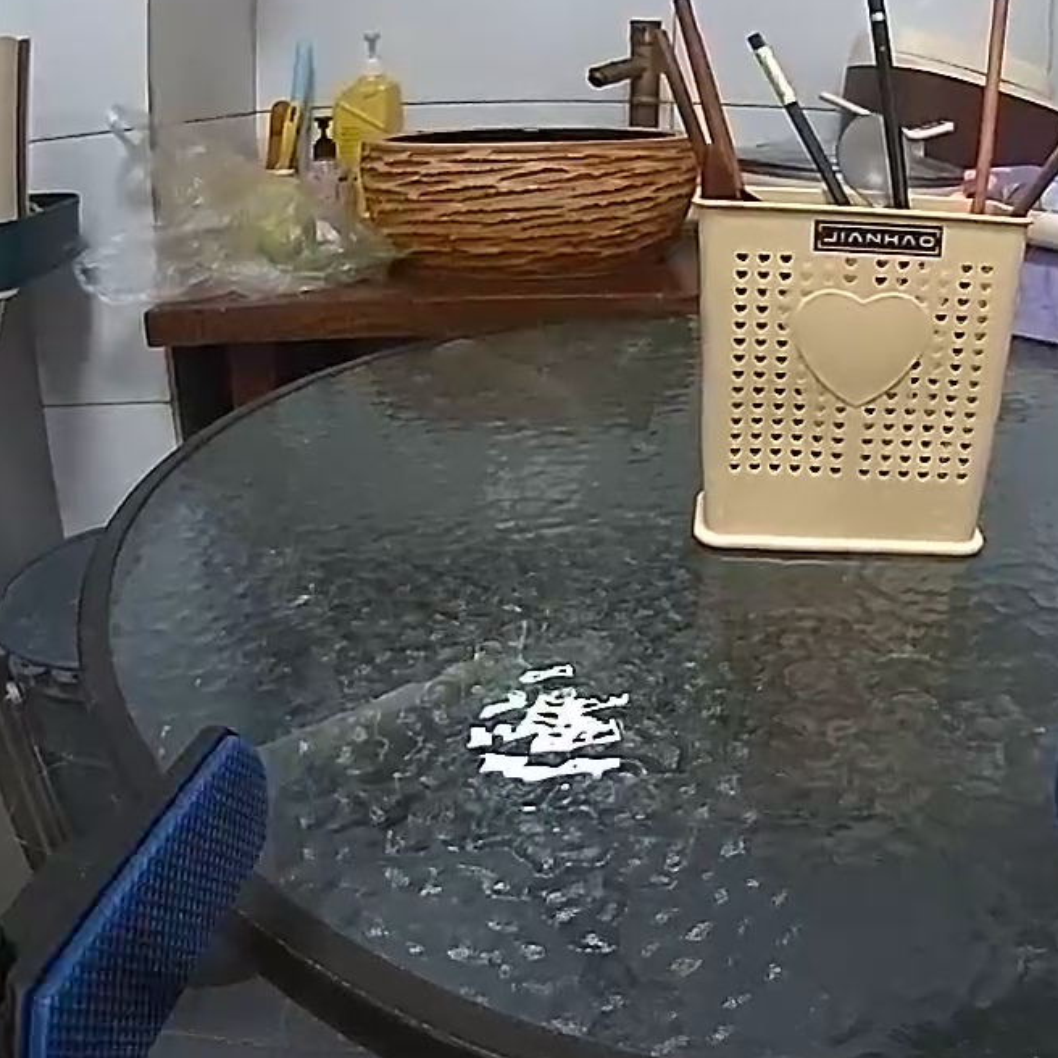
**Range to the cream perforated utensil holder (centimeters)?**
Estimated at 40.7 cm.

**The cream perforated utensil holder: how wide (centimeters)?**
That'd be about 13.1 cm.

